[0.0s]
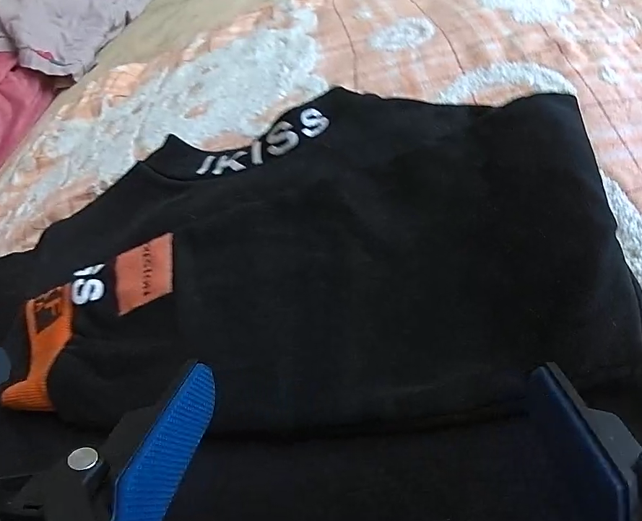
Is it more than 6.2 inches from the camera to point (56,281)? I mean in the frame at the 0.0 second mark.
yep
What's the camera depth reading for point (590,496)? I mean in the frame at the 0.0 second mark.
2.6 inches
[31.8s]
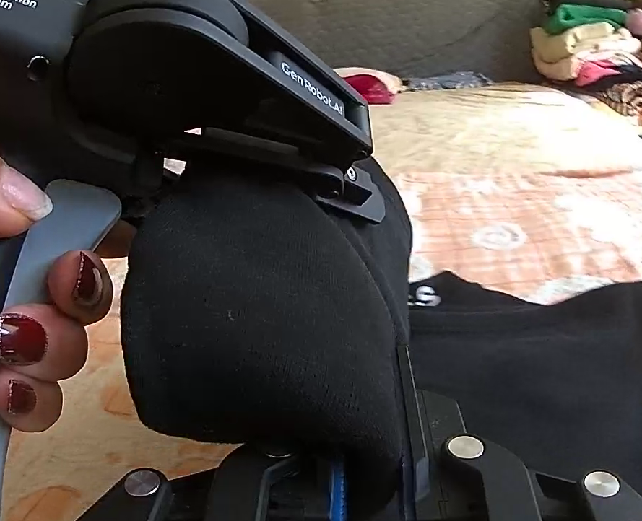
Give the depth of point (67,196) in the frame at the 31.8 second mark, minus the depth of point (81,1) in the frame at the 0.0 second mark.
-27.1 inches
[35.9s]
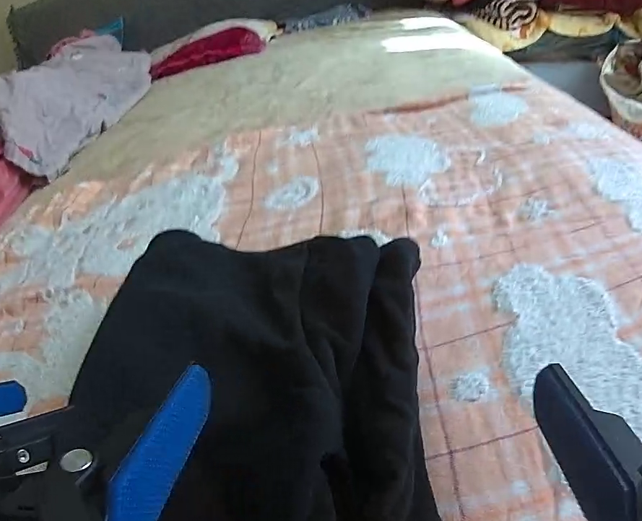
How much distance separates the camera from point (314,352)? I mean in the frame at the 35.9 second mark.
8.1 inches
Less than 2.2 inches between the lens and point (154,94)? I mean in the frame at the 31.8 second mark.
nope
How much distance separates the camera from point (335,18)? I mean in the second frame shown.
73.6 inches
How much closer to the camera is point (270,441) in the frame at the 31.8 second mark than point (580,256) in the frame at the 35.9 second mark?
8.2 inches
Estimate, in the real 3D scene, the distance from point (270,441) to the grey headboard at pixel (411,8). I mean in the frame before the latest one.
83.2 inches
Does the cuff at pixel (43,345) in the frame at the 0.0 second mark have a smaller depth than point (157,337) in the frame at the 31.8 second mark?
nope
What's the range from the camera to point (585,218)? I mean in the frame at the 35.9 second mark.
12.7 inches
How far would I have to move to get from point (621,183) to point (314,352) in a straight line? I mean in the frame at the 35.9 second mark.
13.2 inches
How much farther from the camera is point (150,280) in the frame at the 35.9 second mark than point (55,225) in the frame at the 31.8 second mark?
7.9 inches
